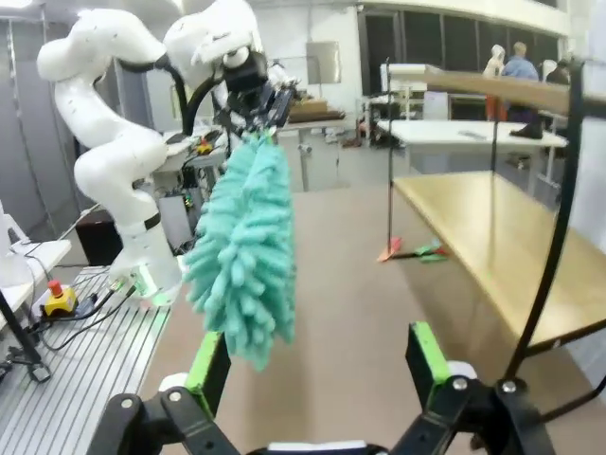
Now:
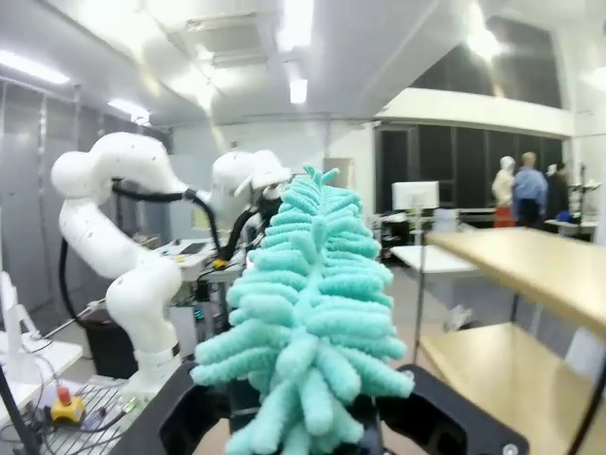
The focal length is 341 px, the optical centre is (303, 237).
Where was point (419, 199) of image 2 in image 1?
[407, 81]
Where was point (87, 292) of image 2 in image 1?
[78, 201]
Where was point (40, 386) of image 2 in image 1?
[32, 284]
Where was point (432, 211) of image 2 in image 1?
[421, 94]
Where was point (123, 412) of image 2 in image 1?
[111, 291]
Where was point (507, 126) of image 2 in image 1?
[499, 17]
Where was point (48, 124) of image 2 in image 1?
[16, 48]
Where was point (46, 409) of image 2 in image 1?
[41, 307]
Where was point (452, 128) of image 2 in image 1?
[440, 16]
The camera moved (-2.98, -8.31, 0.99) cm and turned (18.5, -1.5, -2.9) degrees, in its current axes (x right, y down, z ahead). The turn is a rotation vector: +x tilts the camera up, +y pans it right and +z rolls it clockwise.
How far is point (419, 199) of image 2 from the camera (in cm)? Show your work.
In image 1: (407, 81)
Lens distortion: too large to triangulate
Estimated depth ~ 494.9 cm
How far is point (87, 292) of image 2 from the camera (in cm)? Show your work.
In image 1: (78, 201)
Lens distortion: too large to triangulate
Estimated depth ~ 407.6 cm
